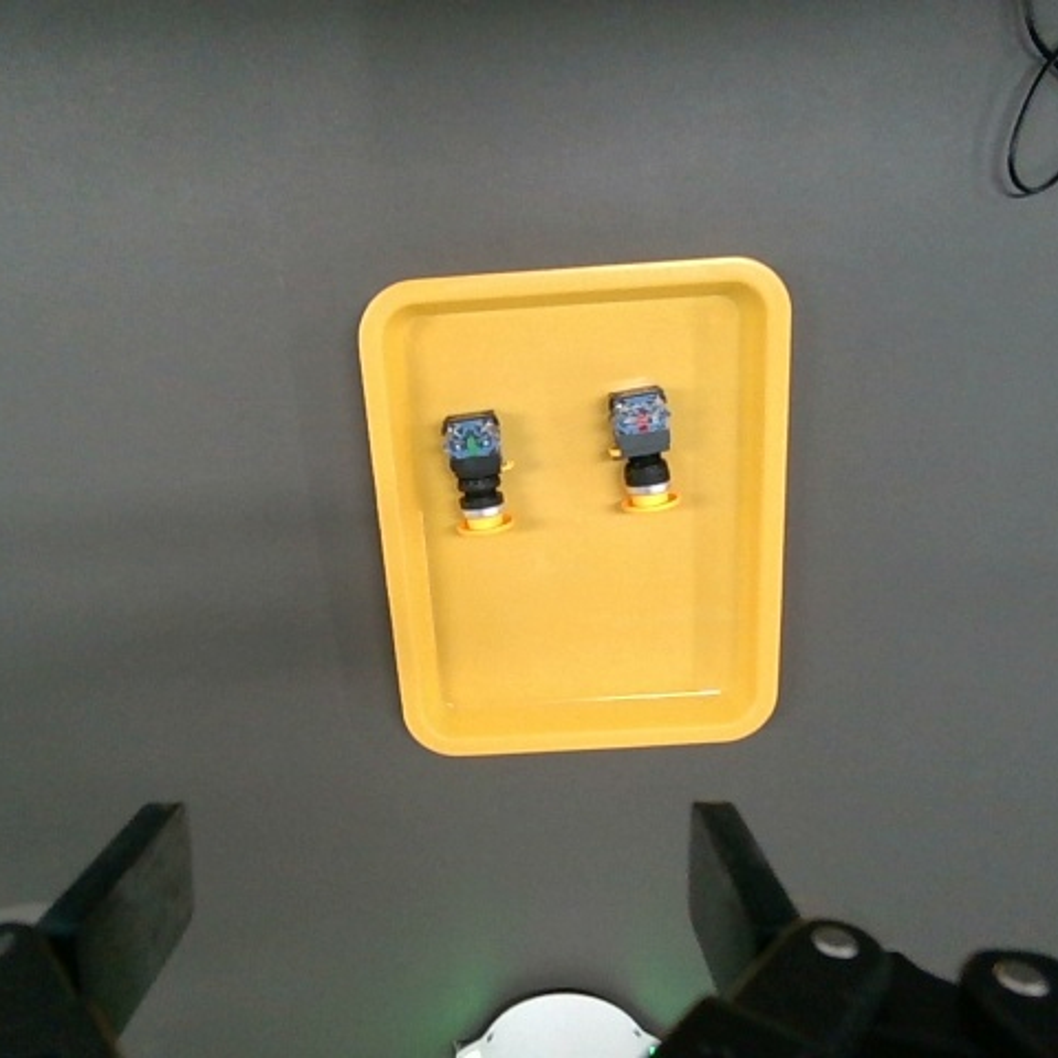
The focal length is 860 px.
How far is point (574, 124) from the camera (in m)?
0.515
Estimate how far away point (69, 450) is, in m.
0.590
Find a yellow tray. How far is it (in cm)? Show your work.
Pixel: (594, 627)
Endpoints: (570, 270), (601, 746)
Span in pixels = sqrt((601 - 570)^2 + (746 - 270)^2) = 477 px
True span ≈ 33.0 cm
Distance from the camera = focal length * true span / span in pixels = 860 * 33.0 / 477 = 59.5 cm
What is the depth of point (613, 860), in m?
0.682
